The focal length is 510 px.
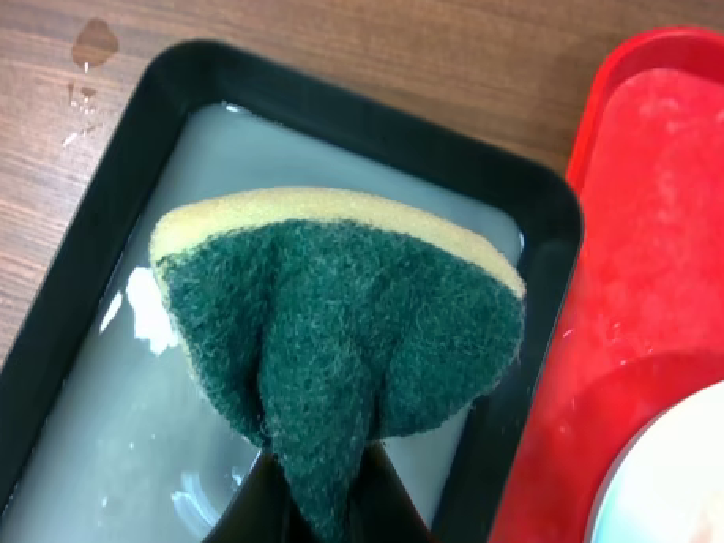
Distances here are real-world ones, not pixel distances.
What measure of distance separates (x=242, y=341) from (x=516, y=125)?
22.6 centimetres

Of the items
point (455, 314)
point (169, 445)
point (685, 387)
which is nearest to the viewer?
point (455, 314)

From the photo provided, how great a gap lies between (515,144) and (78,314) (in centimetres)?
21.7

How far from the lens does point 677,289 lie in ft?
0.820

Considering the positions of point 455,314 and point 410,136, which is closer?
point 455,314

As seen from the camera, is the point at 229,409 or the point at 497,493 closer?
the point at 229,409

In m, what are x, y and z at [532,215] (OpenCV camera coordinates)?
(0.075, -0.025, 0.234)

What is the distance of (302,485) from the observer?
0.070 meters

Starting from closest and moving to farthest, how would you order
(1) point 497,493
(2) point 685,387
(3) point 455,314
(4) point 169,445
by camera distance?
(3) point 455,314 → (1) point 497,493 → (4) point 169,445 → (2) point 685,387

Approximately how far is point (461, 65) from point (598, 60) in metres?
0.071

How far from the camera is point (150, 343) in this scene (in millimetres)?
221

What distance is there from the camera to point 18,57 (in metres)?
0.239

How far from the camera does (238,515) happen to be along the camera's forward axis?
6.2 centimetres

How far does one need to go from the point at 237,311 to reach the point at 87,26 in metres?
0.252

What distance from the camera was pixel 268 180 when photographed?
23.8cm

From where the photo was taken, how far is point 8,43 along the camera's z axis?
0.786 ft

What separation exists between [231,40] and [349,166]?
0.090 meters

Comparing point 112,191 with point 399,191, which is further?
point 399,191

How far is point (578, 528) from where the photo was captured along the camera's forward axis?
0.747 ft

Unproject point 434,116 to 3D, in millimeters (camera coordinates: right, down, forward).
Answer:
(35, -76, 255)

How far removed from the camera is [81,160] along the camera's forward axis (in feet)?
0.764

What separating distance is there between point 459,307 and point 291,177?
0.182 m

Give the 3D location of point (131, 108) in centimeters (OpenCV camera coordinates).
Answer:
(-9.2, -6.5, 19.7)
